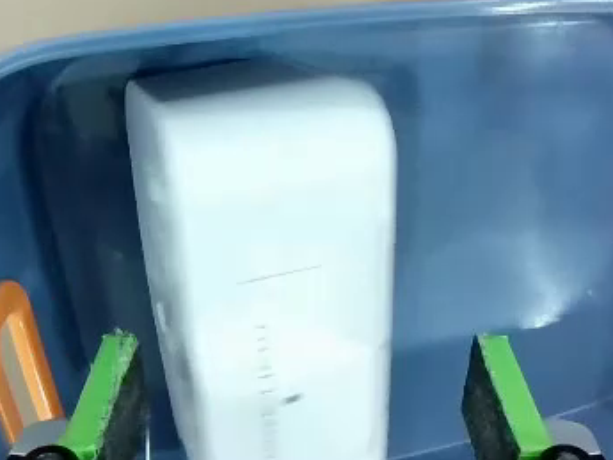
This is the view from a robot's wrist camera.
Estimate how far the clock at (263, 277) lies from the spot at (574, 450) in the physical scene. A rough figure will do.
67 mm
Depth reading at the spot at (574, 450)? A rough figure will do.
101 mm
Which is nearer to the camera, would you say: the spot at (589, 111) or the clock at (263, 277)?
the clock at (263, 277)
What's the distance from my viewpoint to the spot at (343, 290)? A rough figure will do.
132 mm
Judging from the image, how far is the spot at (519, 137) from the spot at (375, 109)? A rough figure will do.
109 mm
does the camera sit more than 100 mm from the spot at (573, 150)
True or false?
true
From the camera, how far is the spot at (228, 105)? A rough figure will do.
131 mm
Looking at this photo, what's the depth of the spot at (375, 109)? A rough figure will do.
135 mm
